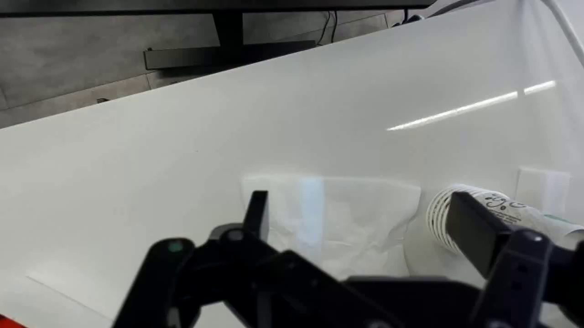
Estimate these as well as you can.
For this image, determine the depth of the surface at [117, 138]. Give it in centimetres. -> 38.4
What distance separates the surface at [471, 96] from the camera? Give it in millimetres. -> 441
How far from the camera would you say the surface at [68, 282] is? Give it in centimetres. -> 38.6
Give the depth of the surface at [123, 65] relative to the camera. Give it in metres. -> 1.142
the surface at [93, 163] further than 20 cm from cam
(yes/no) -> Yes.
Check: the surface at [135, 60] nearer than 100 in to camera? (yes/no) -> Yes.
